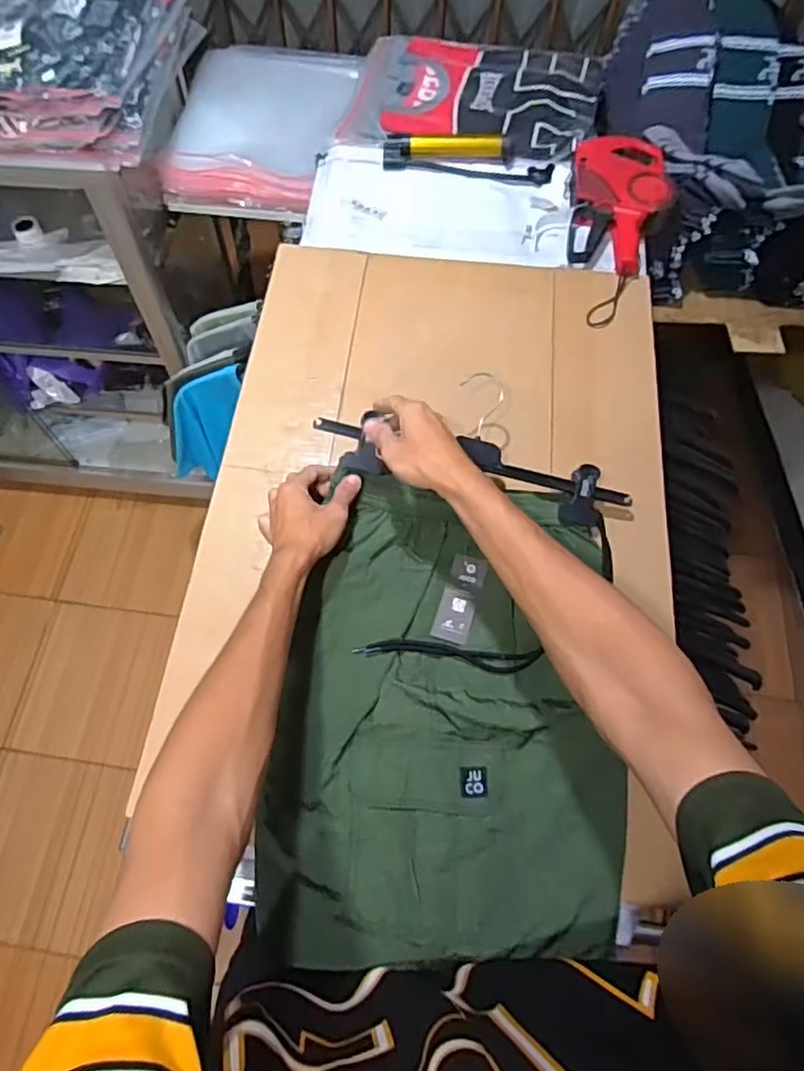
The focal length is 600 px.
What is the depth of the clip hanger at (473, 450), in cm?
67.6
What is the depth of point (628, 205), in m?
0.785
